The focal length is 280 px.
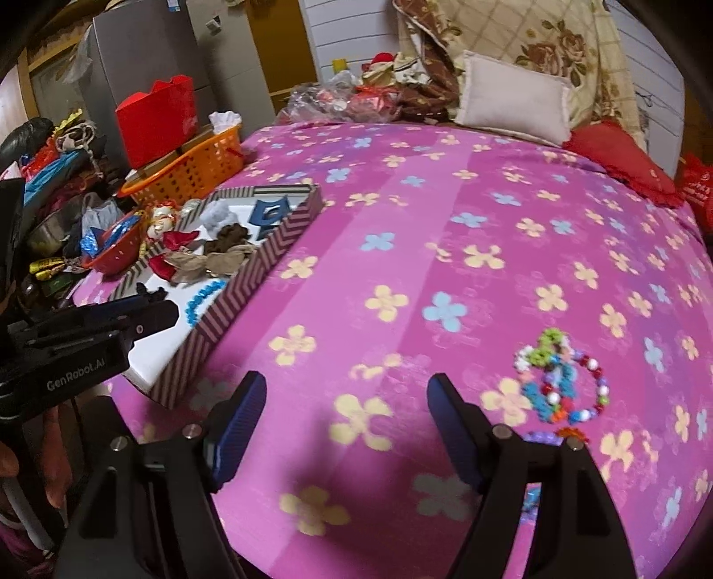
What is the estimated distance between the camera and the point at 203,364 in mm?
232

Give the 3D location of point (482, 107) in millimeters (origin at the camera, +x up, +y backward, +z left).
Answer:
(651, -635, -455)

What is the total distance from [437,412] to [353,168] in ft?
1.460

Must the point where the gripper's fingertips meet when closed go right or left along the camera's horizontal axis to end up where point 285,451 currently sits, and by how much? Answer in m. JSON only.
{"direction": "left", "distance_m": 0.043}

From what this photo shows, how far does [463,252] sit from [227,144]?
1.846 ft

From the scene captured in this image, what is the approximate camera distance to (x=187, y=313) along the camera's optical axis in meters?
0.272

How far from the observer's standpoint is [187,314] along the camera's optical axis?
0.271 meters

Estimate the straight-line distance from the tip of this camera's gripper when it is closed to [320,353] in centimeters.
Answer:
9.4

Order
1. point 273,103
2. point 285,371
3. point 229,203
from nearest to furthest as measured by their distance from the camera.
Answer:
point 285,371
point 229,203
point 273,103

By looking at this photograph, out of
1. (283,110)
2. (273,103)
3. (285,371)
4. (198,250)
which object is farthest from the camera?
(273,103)

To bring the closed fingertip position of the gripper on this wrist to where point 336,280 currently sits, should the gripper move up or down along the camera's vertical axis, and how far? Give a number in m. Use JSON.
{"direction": "up", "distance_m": 0.061}

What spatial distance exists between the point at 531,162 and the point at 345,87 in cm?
77.4

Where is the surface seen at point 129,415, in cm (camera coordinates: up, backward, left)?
(-11.8, -20.5, 22.7)

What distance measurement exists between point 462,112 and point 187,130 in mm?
828

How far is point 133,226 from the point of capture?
1.197 ft

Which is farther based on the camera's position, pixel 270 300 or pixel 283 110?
pixel 283 110

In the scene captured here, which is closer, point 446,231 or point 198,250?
point 446,231

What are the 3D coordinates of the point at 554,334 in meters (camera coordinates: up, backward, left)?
(-0.025, -0.176, -0.175)

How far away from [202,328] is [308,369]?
0.104 meters

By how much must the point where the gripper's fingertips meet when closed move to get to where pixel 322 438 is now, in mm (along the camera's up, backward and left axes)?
(-57, -46, 16)

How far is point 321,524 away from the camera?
5.25 inches

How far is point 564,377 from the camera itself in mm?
155

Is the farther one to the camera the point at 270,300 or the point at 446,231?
the point at 446,231

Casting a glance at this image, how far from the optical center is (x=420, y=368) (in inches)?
7.72

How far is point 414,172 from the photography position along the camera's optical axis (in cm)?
40.4

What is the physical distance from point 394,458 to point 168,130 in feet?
2.189

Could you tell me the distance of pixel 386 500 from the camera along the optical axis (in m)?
0.139
